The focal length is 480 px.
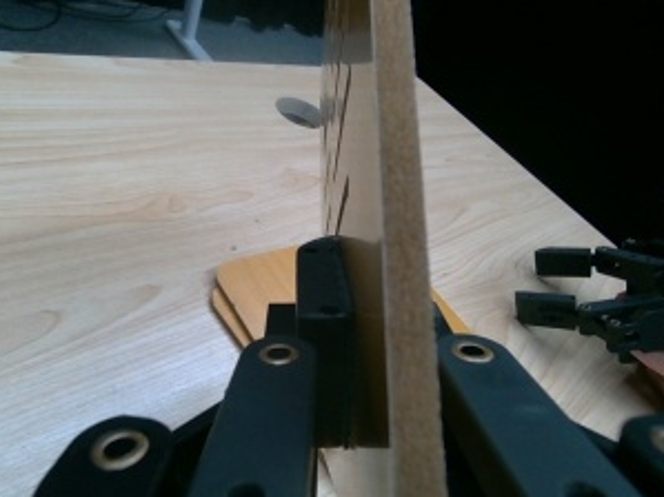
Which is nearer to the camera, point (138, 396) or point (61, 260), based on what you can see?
point (138, 396)

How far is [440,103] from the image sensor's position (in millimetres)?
603

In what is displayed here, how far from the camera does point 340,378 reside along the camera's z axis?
81mm

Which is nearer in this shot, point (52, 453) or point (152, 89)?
point (52, 453)

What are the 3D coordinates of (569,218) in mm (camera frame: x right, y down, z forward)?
(247, -31, 521)

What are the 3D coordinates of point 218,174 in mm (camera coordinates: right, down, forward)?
(-80, -53, 337)

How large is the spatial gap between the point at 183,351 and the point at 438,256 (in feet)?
0.71

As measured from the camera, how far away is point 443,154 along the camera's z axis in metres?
0.51

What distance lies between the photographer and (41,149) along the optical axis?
0.929ft

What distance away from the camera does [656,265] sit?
1.134ft

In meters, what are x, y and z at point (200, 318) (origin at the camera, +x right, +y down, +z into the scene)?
(-0.069, 0.037, 0.249)

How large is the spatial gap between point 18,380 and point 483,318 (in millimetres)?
281

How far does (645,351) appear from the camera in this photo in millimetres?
309

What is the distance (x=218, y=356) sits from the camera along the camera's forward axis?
9.36 inches

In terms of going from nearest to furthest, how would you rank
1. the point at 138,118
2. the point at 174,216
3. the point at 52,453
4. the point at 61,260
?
the point at 52,453
the point at 61,260
the point at 174,216
the point at 138,118

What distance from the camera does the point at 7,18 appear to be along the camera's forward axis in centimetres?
144.1

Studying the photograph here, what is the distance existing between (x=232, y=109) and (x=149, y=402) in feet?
0.88

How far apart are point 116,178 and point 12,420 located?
0.524ft

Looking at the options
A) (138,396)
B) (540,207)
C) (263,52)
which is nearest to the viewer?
(138,396)

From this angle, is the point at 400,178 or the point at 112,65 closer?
the point at 400,178

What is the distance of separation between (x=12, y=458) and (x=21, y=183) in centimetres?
15.6

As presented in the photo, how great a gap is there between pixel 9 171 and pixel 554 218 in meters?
0.48

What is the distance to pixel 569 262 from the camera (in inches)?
15.46
